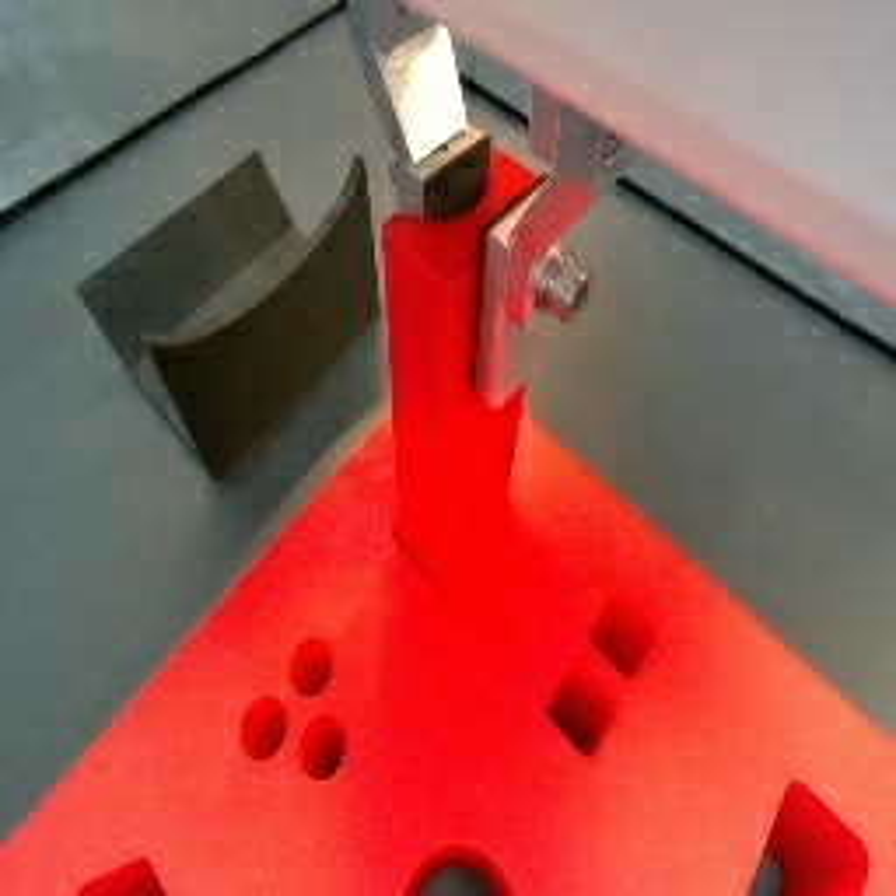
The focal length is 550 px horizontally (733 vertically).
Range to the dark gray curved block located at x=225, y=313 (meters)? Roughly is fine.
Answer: 0.31 meters
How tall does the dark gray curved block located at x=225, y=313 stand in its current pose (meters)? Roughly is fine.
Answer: 0.07 meters
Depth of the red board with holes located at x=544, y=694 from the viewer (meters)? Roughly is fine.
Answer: 0.18 meters
